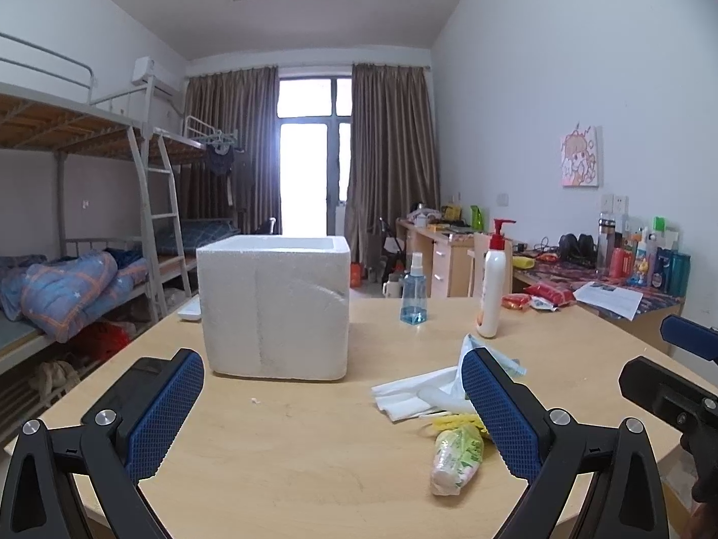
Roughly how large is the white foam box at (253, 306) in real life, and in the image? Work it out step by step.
True span ≈ 17.2 cm
Endpoints: (201, 306), (349, 308)
Span in the image = √((349 - 201)² + (308 - 306)²) = 148 px
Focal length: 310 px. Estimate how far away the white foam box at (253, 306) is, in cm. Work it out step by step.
Distance from the camera = focal length · true span / span in the image = 310 · 17.2 / 148 = 36.0 cm
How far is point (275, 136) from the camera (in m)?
3.661
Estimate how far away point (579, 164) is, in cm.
114.7
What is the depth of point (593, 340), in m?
0.404
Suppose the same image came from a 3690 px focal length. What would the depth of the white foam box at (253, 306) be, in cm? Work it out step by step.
Distance from the camera = focal length · true span / span in the image = 3690 · 17.2 / 148 = 428.8 cm
